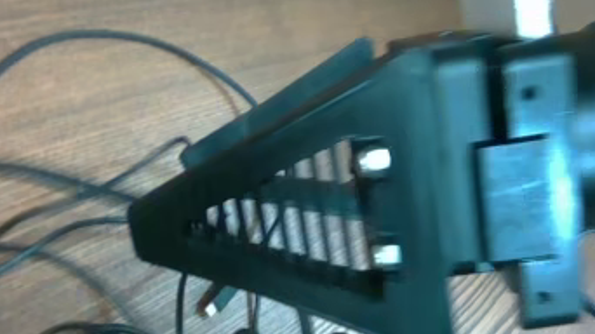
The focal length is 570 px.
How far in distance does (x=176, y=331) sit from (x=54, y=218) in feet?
0.300

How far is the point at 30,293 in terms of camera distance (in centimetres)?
27.5

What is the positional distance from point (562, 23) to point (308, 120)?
0.822 m

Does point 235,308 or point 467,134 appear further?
point 235,308

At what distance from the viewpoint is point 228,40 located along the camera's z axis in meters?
0.404

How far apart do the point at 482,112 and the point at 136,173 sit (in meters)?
0.251

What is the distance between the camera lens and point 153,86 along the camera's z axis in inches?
13.88

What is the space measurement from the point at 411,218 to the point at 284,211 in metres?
0.031

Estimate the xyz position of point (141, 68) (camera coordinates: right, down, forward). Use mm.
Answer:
(-97, -61, 350)

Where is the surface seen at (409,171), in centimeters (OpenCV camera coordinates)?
(2.3, 0.1, 11.8)

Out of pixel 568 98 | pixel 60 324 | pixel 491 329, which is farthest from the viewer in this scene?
pixel 491 329

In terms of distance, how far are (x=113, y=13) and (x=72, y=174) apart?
4.30 inches

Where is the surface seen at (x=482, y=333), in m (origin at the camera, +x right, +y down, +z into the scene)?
(0.166, 0.149, 0.506)

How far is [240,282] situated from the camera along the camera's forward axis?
0.139 metres

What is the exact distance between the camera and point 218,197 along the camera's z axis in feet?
0.441

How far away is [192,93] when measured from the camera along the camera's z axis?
370 mm

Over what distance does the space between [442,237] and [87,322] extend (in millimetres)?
227

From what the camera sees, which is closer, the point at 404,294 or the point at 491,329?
the point at 404,294

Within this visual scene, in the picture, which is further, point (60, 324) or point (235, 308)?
point (235, 308)

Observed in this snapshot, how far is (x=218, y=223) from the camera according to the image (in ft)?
0.471

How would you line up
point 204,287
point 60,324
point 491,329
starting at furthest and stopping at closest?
1. point 491,329
2. point 204,287
3. point 60,324

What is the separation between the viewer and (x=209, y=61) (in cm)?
38.6

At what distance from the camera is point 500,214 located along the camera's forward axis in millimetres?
120
